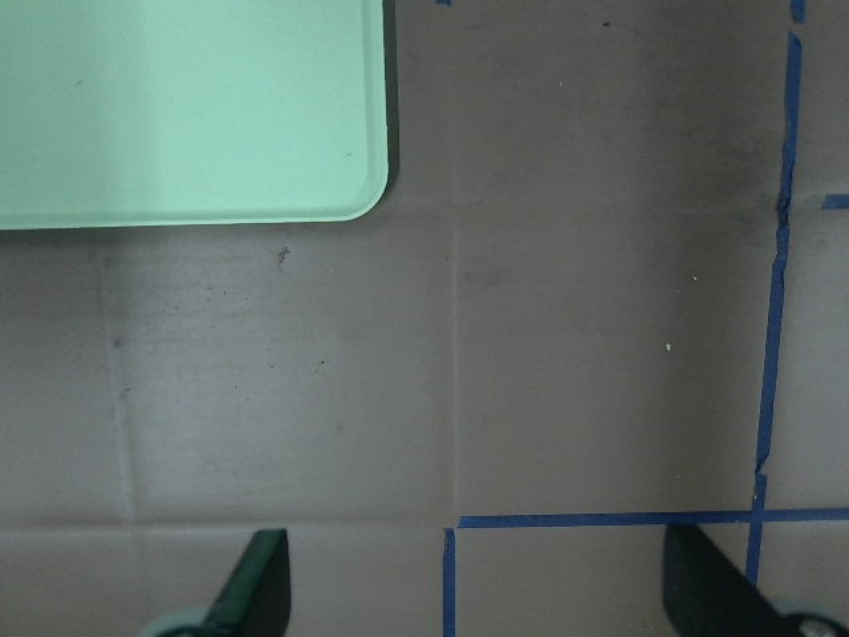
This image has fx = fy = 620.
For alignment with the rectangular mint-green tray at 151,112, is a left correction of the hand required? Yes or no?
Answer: Yes.
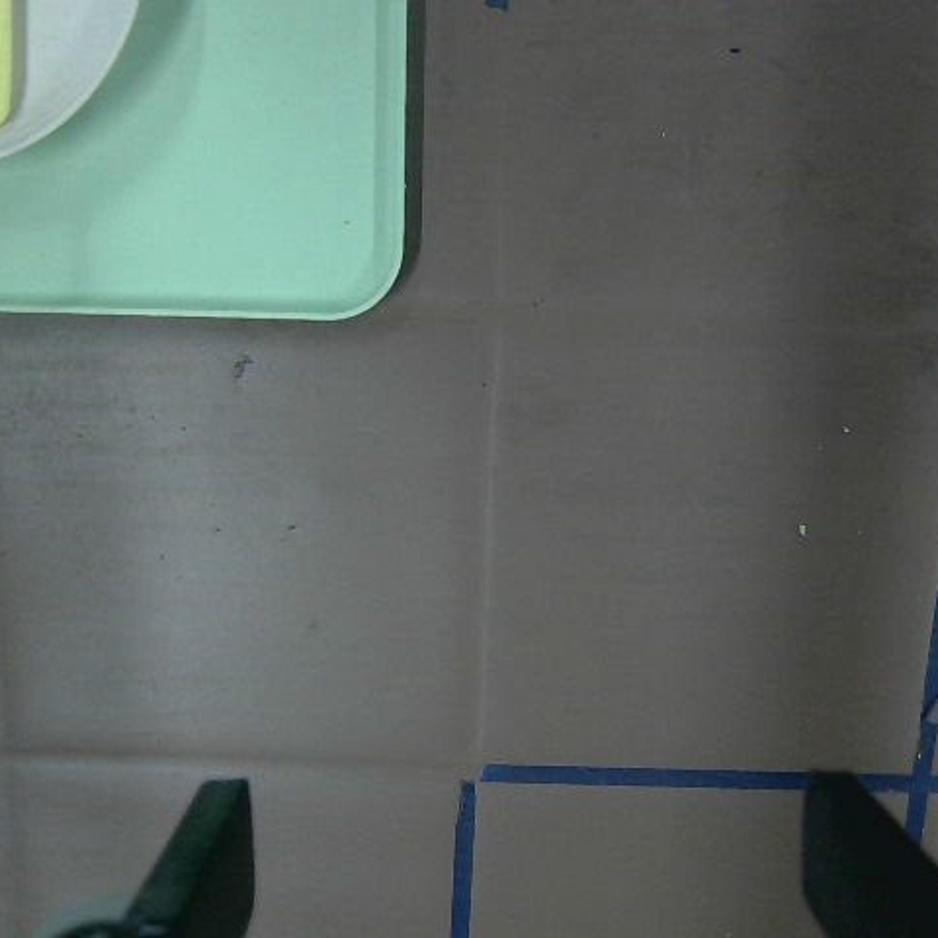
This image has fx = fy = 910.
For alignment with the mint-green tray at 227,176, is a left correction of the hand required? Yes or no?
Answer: Yes.
